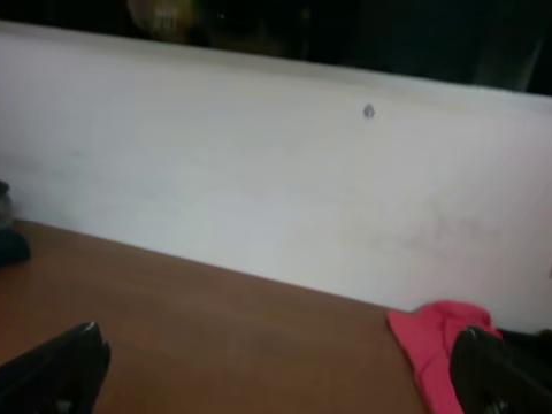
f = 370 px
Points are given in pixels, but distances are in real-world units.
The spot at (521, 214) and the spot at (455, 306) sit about eighteen centimetres from each other.
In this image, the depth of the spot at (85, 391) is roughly nine centimetres.
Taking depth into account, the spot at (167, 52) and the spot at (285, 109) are twenty-two centimetres apart.
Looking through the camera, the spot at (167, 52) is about sixty-two centimetres away.
